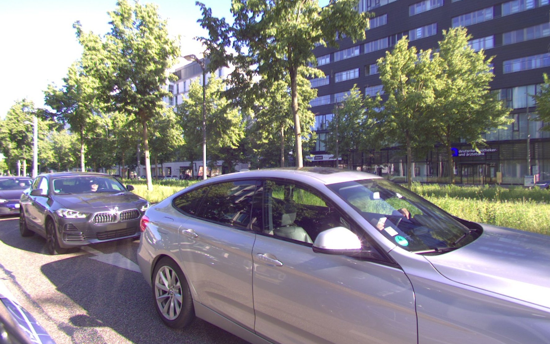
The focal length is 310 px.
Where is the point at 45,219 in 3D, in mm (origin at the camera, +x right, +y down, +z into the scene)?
(-4381, 871, 5904)

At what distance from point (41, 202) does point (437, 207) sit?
6.98 metres

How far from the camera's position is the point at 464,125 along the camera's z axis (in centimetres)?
2558

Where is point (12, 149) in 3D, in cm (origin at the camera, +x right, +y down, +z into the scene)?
(-3653, -308, 4288)

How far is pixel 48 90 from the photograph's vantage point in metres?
21.6

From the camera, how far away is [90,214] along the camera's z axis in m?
5.67

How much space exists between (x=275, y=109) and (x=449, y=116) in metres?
12.6

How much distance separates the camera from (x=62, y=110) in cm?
2188

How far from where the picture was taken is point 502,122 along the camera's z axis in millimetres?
27398

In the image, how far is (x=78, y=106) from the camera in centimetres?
2434

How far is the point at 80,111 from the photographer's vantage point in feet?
69.0

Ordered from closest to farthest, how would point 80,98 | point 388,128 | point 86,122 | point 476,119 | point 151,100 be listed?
1. point 151,100
2. point 388,128
3. point 80,98
4. point 86,122
5. point 476,119

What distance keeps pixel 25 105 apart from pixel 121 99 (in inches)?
1167

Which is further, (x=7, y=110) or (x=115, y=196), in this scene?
(x=7, y=110)

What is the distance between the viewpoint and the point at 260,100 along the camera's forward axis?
36.1ft

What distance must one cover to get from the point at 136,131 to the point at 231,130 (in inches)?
534

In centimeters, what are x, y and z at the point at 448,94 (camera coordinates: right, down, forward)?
(1397, -606, 2495)

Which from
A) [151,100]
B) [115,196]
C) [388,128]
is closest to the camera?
[115,196]

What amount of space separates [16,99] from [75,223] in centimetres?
4141

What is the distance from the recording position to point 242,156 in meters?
46.7

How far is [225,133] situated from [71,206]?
84.5 feet

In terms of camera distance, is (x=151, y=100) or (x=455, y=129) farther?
(x=455, y=129)
